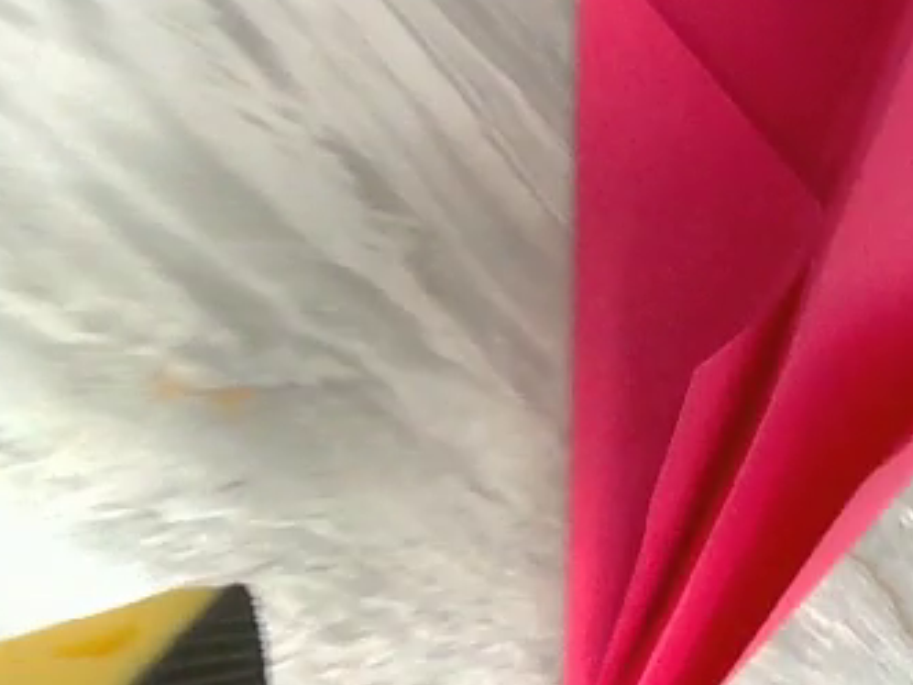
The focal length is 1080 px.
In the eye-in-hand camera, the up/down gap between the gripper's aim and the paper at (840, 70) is 27 mm up.
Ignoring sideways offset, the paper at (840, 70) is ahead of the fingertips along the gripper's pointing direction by 77 mm.
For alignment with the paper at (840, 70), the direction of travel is right.
